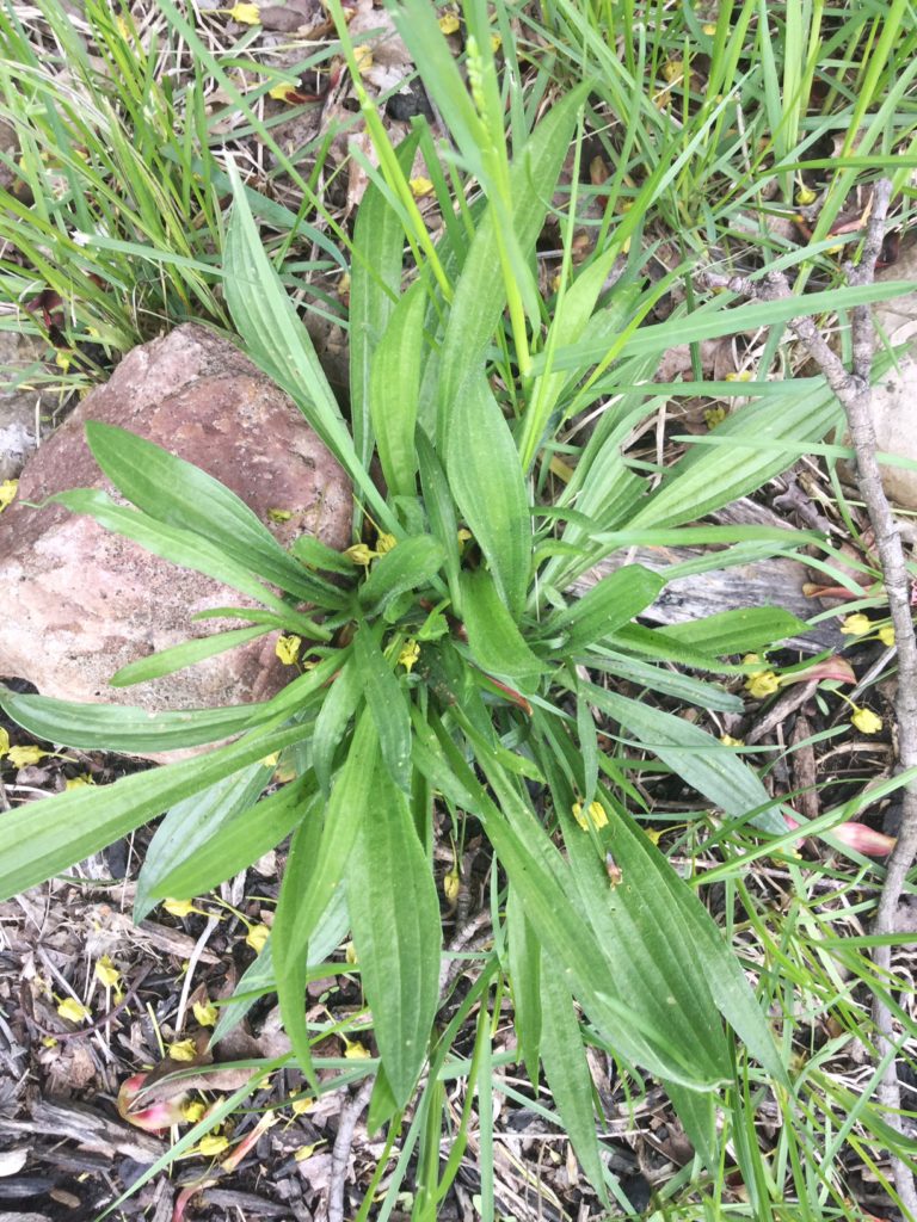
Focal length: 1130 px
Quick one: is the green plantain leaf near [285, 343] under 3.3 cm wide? Yes
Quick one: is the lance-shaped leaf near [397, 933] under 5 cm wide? Yes
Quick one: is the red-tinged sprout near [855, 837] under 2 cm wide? Yes
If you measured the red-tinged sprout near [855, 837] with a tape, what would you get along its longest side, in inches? 1.4 in
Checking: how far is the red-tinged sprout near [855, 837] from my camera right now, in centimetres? 35.6 cm
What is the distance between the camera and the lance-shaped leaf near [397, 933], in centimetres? 28.6 cm
